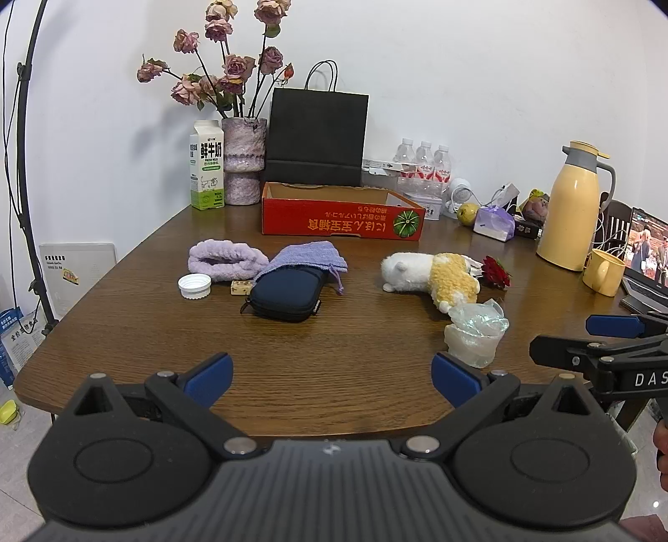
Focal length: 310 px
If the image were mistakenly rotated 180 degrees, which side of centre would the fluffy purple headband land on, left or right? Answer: right
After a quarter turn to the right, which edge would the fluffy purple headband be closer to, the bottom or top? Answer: top
